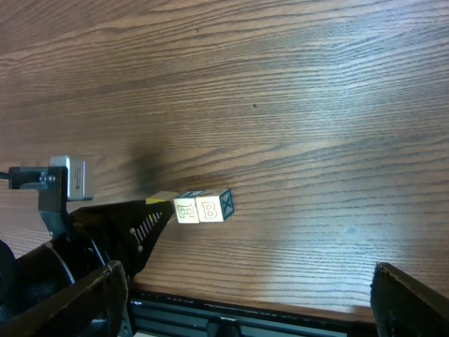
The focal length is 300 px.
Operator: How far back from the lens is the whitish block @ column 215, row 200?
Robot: 33.0 cm
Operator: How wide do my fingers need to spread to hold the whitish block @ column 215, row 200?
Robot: 4.0 cm
